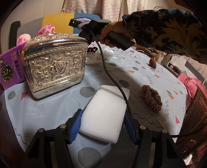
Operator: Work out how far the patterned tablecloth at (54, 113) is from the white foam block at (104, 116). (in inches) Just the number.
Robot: 3.2
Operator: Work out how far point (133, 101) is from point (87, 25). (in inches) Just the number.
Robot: 9.1
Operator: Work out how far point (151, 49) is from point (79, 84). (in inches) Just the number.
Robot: 73.2
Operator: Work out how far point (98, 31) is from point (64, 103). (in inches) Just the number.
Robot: 8.2
